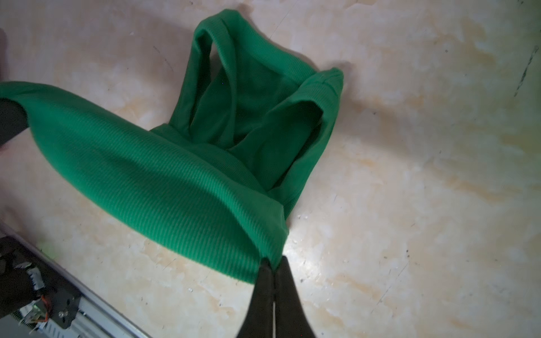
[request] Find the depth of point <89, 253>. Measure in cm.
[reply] 31.3
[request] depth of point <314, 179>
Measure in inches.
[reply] 8.7
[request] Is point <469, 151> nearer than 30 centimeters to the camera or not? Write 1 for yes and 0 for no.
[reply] 1
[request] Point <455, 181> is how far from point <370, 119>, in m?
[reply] 0.100
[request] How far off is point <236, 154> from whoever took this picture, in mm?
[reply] 223
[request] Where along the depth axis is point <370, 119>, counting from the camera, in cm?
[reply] 20.3
